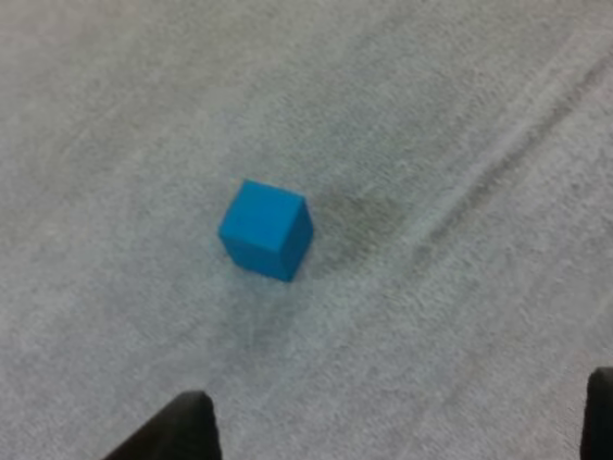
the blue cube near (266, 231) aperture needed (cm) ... 4.9
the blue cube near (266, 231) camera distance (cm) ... 33.7
